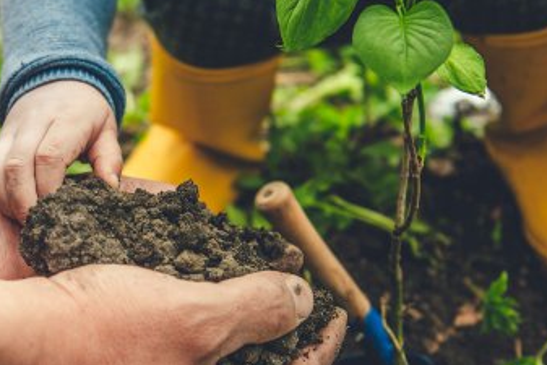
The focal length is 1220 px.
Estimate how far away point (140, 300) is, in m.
0.671
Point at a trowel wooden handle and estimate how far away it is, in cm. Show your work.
Location: (310, 245)
Edges: (265, 185), (364, 315)
Span in pixels = √((364 - 265)² + (315 - 185)²) = 163 px
Actual span ≈ 10.7 cm
Depth = focal length × actual span / span in pixels = 1220 × 10.7 / 163 = 80.1 cm
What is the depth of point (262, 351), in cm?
72.5
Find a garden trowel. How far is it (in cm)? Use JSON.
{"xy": [356, 307], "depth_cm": 82.7}
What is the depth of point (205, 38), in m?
0.978
